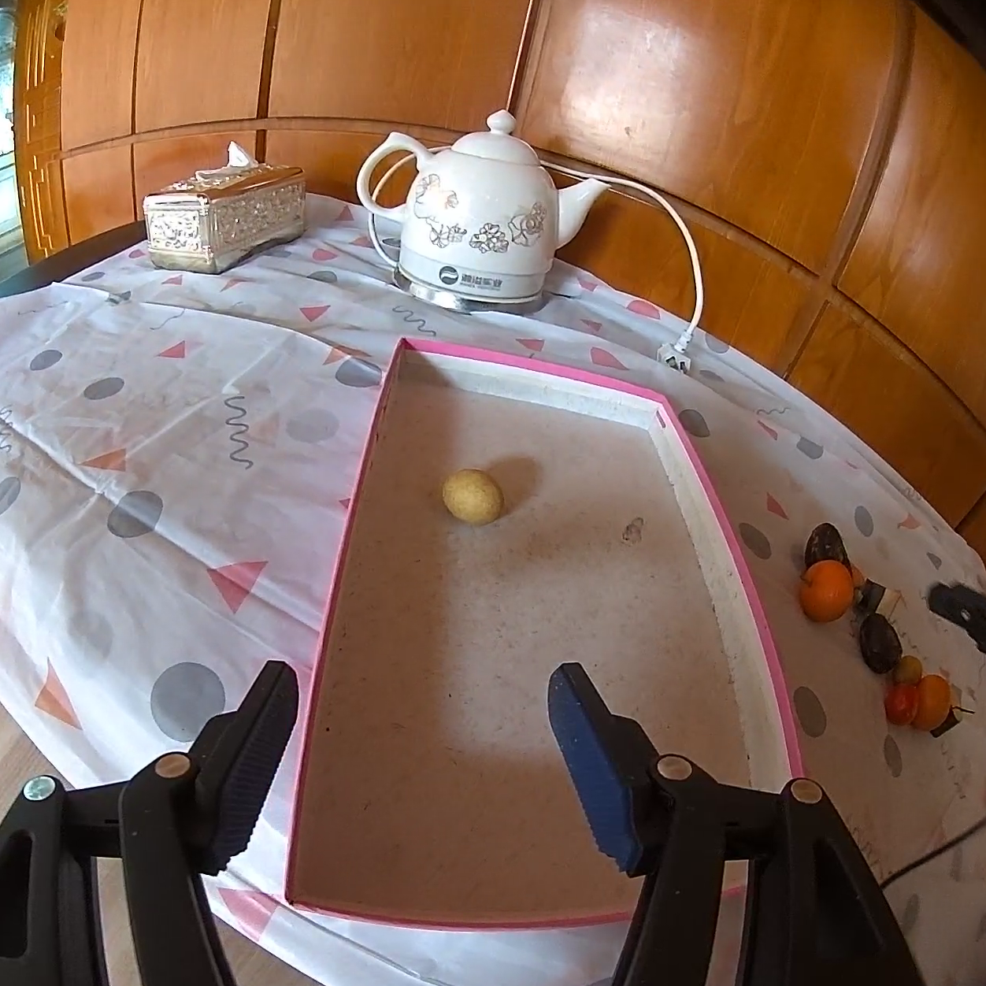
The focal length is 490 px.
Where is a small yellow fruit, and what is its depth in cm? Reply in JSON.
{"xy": [471, 495], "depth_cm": 21.3}
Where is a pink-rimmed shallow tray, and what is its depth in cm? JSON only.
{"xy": [435, 805], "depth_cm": 14.4}
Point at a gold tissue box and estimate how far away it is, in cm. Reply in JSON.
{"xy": [209, 222], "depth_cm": 37.3}
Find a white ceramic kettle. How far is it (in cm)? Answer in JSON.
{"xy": [484, 218], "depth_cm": 33.6}
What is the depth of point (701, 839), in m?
0.054
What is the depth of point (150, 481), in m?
0.220
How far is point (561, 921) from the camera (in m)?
0.101
